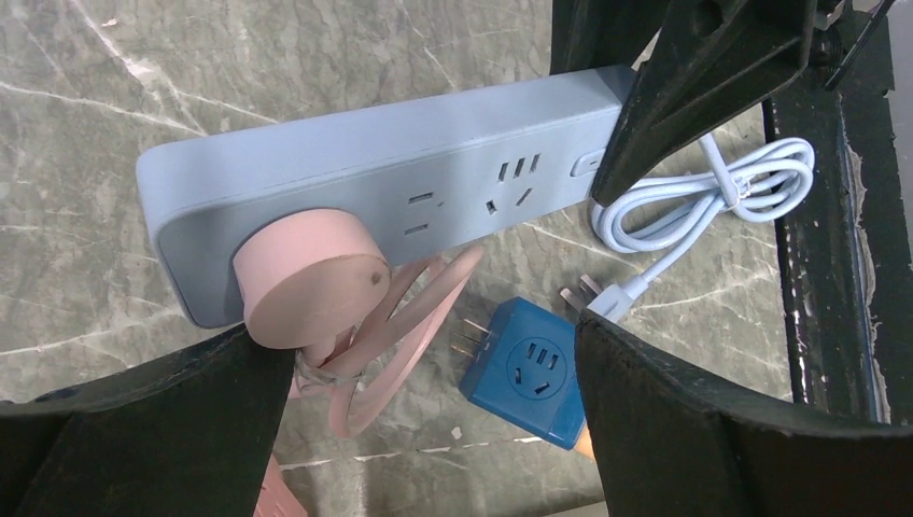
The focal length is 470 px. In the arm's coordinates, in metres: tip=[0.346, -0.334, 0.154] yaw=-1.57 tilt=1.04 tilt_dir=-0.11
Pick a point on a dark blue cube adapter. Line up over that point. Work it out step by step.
Dark blue cube adapter: pixel (518, 382)
Spot straight below the gripper: (436, 315)
Gap right in the image ≈ 0.054 m
Gap up in the image ≈ -0.031 m
Image right, in the arm's axes = (cos(yaw), sin(yaw)) = (cos(-1.57), sin(-1.57)) = (0.001, -1.000)
Image up, in the arm's axes = (-sin(yaw), cos(yaw)) = (1.000, 0.001)
Move = gap right · image right + gap up · image up = 0.054 · (0.001, -1.000) + (-0.031) · (1.000, 0.001) = (-0.031, -0.054) m
New position = tip + move = (0.346, -0.334) + (-0.031, -0.054) = (0.315, -0.388) m
Distance to move = √((-0.031)² + (-0.054)²) = 0.062 m
Lined up before moving (within 0.02 m)? 0.062 ≥ 0.02, so no
